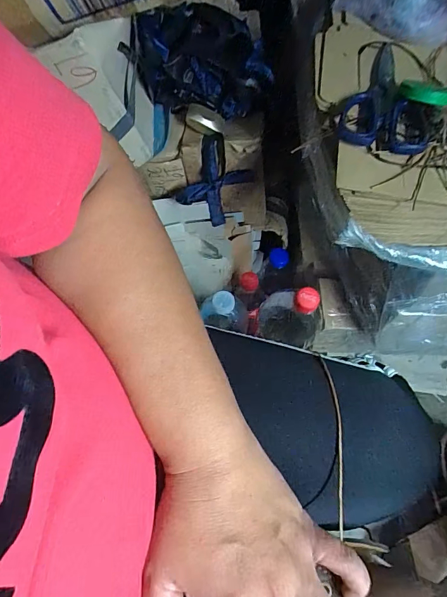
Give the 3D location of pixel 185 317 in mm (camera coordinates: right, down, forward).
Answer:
(-24, 12, 242)

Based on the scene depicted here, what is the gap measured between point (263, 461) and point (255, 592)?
0.07 meters

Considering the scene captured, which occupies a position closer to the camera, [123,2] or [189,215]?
[123,2]

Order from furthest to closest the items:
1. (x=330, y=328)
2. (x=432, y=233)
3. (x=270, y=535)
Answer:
(x=330, y=328), (x=432, y=233), (x=270, y=535)

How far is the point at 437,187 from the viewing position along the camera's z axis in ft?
1.15

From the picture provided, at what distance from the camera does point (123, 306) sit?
22.5 centimetres

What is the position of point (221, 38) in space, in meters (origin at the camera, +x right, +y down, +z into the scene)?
(-0.003, -0.311, 0.460)

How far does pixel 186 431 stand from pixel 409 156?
319 mm

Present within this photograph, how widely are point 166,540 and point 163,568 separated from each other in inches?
0.55

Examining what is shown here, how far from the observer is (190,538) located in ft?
0.69

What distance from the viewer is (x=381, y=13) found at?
0.43m

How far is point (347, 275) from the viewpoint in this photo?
57.3 centimetres

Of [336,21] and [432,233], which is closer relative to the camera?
[432,233]

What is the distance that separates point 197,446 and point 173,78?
1.527 ft

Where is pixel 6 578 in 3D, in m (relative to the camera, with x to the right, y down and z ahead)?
(-0.072, 0.092, 0.127)

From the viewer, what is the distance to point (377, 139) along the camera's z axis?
36.3cm

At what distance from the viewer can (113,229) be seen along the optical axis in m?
0.23

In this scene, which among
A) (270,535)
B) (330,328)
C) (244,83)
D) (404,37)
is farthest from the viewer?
(330,328)

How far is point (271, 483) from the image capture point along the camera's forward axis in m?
0.24

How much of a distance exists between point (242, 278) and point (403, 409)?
35.9cm

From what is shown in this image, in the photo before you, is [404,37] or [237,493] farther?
[404,37]

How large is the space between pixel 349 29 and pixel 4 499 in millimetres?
546

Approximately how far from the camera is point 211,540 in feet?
0.68
